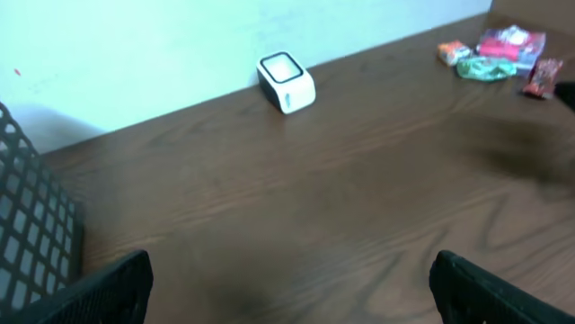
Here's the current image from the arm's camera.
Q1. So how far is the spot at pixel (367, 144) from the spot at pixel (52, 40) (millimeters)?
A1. Measured in 3D, the distance from the spot at pixel (367, 144) to the spot at pixel (52, 40) is 604 mm.

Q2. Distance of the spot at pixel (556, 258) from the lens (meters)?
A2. The z-distance from the camera to the spot at pixel (556, 258) is 0.359 m.

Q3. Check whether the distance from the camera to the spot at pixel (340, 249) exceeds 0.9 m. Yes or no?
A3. no

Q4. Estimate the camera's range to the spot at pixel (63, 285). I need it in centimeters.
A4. From the lens, the spot at pixel (63, 285) is about 35.0 cm away.

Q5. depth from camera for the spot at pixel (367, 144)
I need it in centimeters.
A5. The spot at pixel (367, 144) appears at a camera distance of 54.2 cm.

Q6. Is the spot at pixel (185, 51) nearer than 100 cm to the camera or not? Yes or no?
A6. yes

